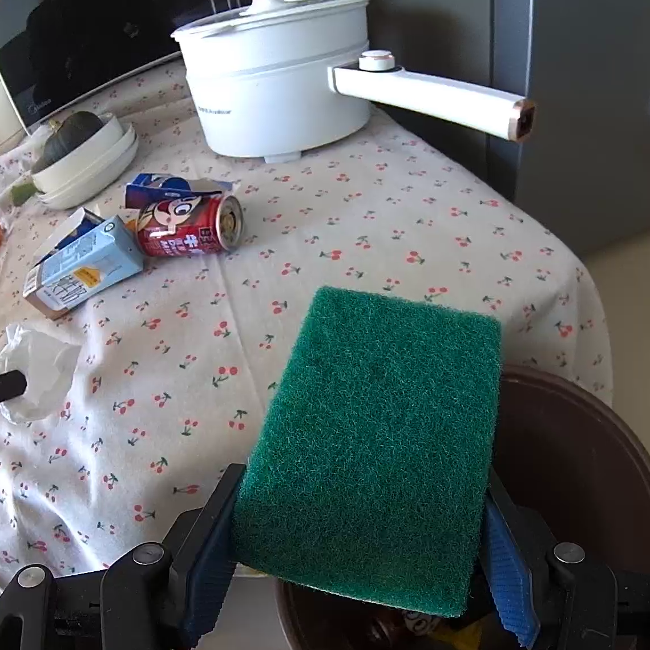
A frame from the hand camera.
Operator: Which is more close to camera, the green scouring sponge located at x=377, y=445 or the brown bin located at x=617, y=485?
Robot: The green scouring sponge.
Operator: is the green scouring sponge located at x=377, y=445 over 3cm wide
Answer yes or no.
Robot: Yes.
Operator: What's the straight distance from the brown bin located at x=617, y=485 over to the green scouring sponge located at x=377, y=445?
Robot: 249mm.
